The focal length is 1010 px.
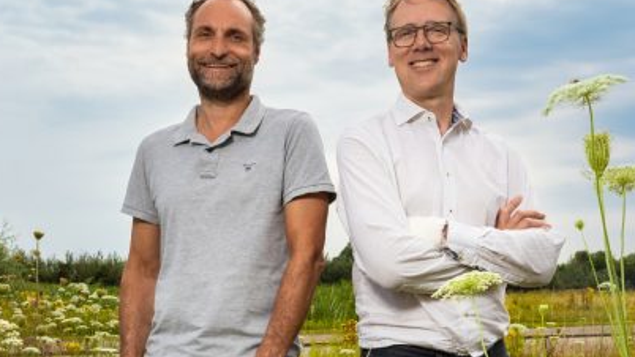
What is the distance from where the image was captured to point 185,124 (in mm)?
3634

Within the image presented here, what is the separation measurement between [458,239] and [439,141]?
0.37 m

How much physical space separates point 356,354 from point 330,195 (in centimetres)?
362

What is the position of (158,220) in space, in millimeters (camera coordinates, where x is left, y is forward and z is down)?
(593, 3767, 156)

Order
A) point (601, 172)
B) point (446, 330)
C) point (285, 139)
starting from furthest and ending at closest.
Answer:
point (285, 139) > point (446, 330) > point (601, 172)

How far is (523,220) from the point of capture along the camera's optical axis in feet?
10.1

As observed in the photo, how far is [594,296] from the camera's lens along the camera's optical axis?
12773mm

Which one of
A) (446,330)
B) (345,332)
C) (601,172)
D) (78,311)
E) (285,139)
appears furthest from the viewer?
(78,311)

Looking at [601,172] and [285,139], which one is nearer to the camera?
[601,172]

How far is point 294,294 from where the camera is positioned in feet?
10.2

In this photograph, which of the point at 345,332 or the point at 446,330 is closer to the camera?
the point at 446,330

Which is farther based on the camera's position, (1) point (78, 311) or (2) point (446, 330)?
(1) point (78, 311)

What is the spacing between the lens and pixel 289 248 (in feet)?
10.6

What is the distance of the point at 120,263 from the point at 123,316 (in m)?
16.2

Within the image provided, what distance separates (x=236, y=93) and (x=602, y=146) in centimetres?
165

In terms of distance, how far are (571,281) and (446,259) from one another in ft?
56.7

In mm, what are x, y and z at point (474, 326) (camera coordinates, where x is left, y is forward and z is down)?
(-447, 2872, 420)

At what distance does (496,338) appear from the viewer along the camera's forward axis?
2978 millimetres

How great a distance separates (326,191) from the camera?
3264mm

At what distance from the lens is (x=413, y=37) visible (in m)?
3.05

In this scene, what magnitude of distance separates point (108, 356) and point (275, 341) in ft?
15.5

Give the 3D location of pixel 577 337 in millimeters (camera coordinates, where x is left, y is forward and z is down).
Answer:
(-2693, 10455, 1644)

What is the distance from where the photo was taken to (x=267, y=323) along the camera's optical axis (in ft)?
10.6
